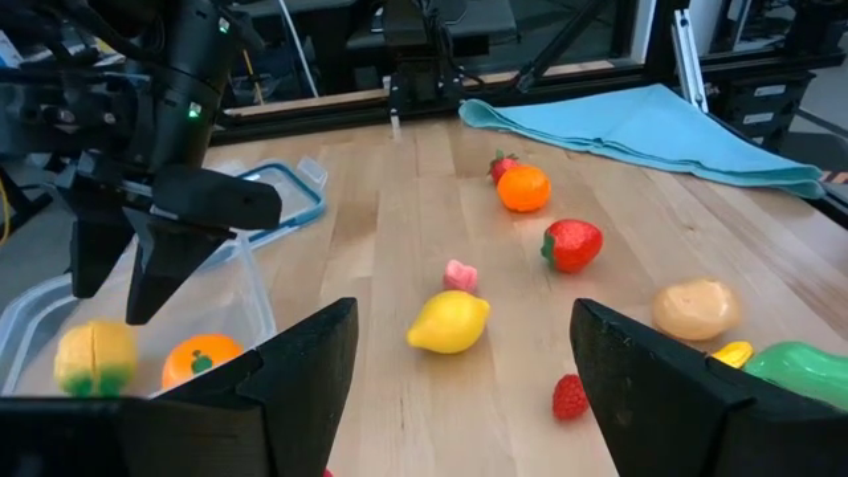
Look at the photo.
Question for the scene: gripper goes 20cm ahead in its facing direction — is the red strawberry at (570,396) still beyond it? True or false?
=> False
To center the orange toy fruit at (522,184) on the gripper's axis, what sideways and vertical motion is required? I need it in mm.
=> Right: 84mm, then down: 37mm
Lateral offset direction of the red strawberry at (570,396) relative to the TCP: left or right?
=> Right
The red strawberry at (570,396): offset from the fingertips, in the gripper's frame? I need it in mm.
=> Right: 76mm, then down: 122mm, then forward: 117mm
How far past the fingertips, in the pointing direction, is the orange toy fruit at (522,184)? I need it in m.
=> 0.329m
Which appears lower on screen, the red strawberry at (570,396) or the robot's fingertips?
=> The red strawberry at (570,396)
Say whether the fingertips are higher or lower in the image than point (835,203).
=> Lower
